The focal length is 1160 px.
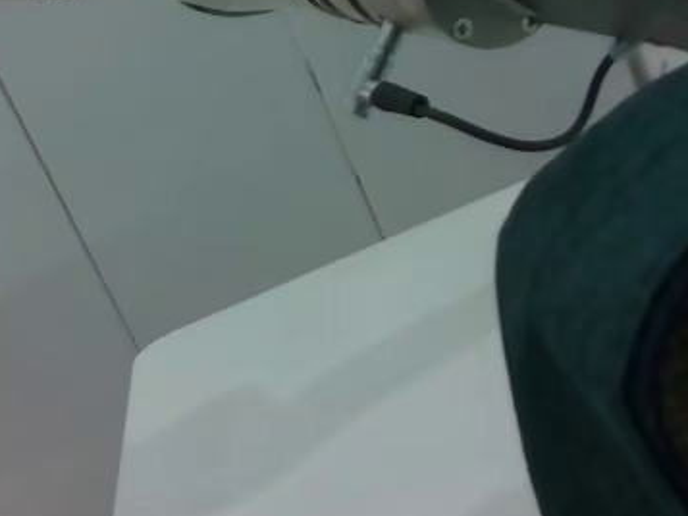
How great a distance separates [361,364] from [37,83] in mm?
853

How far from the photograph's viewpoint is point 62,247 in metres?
1.420

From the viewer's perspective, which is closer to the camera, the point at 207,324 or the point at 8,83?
the point at 207,324

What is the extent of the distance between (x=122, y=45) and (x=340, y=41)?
0.250 m

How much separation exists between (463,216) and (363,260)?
0.071 m

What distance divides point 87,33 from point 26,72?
0.290 ft

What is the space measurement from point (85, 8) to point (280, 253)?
1.215 feet

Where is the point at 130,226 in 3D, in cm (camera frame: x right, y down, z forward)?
(-25.9, -3.8, 140.0)

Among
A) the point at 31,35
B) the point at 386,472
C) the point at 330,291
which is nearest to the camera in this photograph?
the point at 386,472

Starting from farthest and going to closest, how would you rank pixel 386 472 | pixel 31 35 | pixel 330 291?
pixel 31 35
pixel 330 291
pixel 386 472

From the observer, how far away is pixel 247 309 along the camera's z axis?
0.737 metres

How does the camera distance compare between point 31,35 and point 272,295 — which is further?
point 31,35

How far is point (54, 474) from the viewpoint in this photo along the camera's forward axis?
156.3 centimetres

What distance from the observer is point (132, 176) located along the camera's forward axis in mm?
1373

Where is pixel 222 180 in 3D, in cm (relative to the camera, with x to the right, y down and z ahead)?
(-14.4, -9.3, 137.6)

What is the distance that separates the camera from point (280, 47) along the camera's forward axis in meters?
1.316

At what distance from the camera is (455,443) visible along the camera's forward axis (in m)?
0.505

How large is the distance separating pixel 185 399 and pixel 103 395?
90.1cm

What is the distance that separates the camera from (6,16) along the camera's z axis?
129.7cm

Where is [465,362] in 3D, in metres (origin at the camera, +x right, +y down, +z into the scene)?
(0.058, 0.050, 0.568)

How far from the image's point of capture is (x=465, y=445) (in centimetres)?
50.1

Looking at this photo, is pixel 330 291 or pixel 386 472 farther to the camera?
pixel 330 291

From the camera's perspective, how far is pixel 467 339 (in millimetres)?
591
